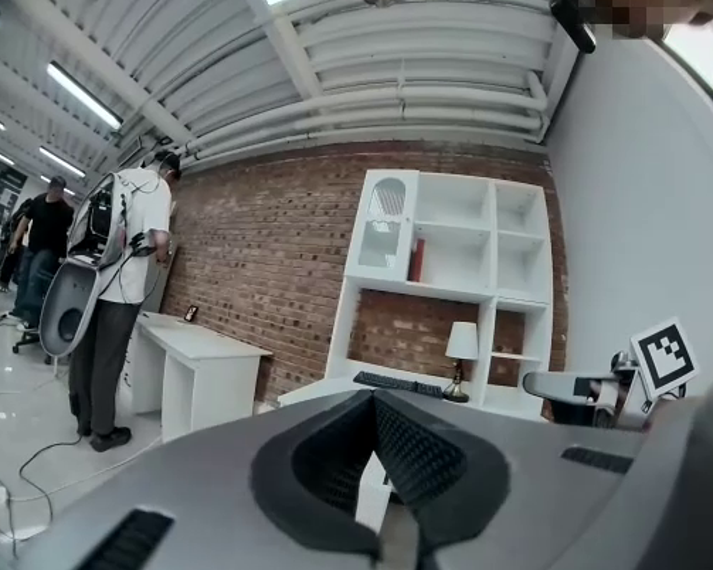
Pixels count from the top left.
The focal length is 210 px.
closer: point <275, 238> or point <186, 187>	point <275, 238>
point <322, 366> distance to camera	4.2 feet
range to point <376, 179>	3.7 feet
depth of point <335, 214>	5.0 feet
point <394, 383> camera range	3.2 feet
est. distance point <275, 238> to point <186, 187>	6.5 feet
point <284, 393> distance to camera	4.3 feet
